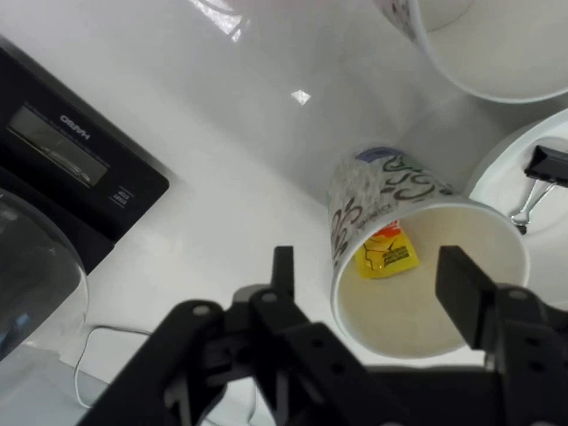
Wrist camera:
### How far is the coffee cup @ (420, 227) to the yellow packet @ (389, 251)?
I'd say 0.022 m.

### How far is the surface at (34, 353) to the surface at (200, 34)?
I'd say 0.213 m.

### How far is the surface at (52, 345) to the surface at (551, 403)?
I'd say 0.287 m.

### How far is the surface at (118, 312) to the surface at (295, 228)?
I'd say 0.148 m.

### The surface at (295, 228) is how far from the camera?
The camera is 0.298 m from the surface at (295, 228).

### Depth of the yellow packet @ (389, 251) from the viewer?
About 0.238 m.

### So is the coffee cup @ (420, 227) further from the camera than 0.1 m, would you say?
Yes

